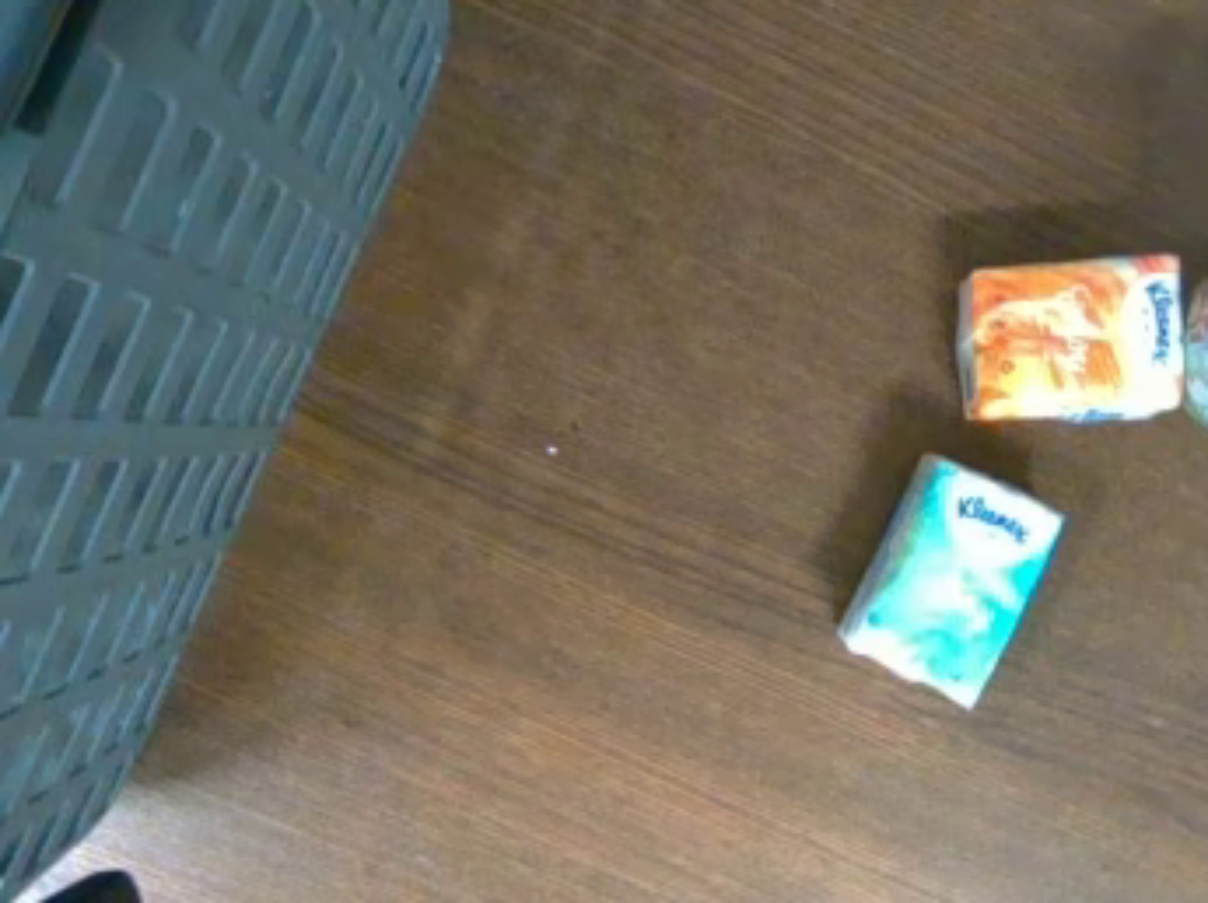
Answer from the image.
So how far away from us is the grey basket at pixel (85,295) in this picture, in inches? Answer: about 8.3 inches
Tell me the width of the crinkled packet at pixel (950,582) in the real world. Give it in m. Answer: about 0.053 metres
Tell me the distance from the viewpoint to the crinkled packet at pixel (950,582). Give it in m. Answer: about 0.391 metres
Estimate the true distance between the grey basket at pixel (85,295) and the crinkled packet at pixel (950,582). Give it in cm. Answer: about 27.3 centimetres
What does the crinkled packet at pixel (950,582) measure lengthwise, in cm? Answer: about 7.5 centimetres
